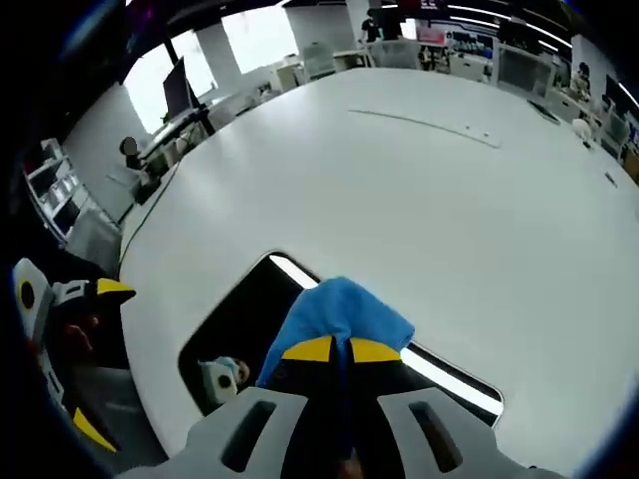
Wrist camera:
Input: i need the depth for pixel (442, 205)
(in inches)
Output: 7.2 inches
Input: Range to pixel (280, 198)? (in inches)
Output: 9.5 inches
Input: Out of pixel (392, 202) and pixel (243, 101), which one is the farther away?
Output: pixel (243, 101)
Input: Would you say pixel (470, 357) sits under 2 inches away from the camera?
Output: nope
